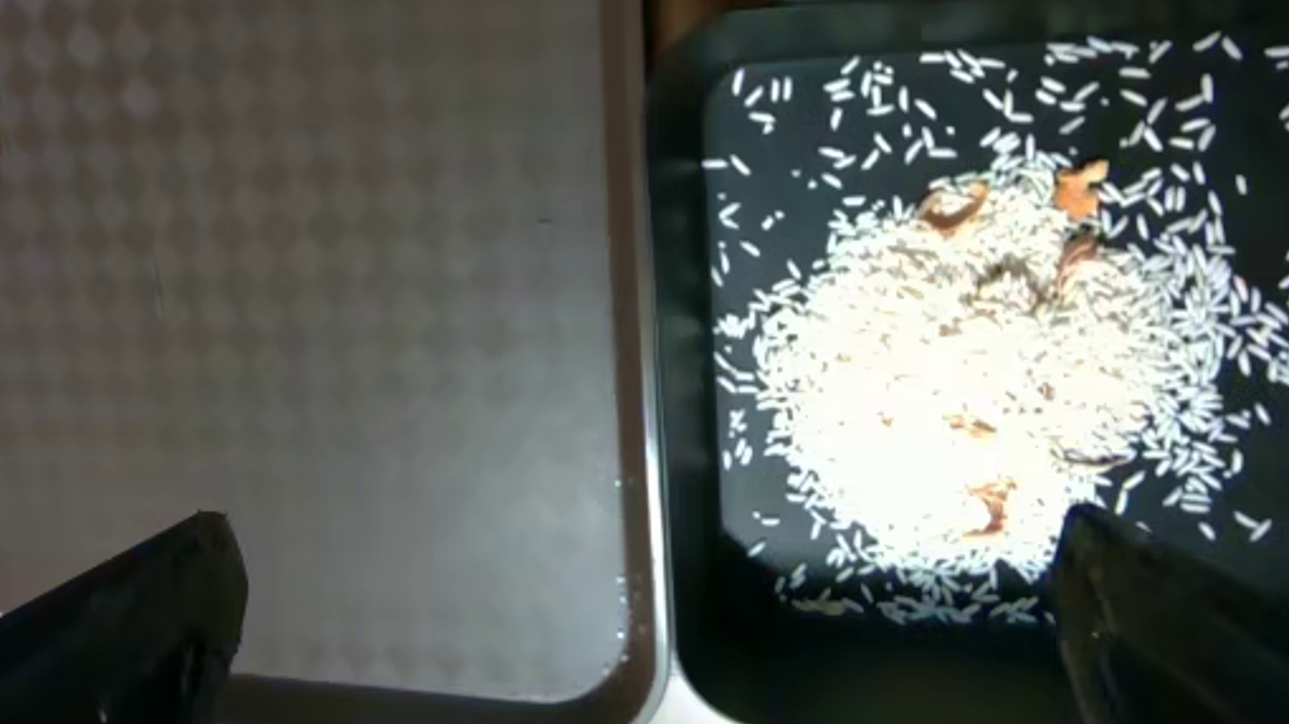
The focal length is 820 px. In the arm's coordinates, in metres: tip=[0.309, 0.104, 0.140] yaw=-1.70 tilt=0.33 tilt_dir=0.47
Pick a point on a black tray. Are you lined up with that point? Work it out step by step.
Black tray: at (854, 677)
Where the gripper would land: (730, 321)
Gap right in the image ≈ 0.040 m
Gap up in the image ≈ -0.105 m
Image right, in the arm's axes = (cos(yaw), sin(yaw)) = (cos(-1.70), sin(-1.70)) = (-0.129, -0.992)
Image up, in the arm's axes = (-sin(yaw), cos(yaw)) = (0.992, -0.129)
Move = gap right × image right + gap up × image up = 0.040 × (-0.129, -0.992) + (-0.105) × (0.992, -0.129) = (-0.109, -0.026) m
Target = tip + move = (0.309, 0.104) + (-0.109, -0.026) = (0.200, 0.078) m
Length of the move = √((-0.109)² + (-0.026)²) = 0.112 m
Lined up (within 0.02 m)? 0.112 ≥ 0.02, so no
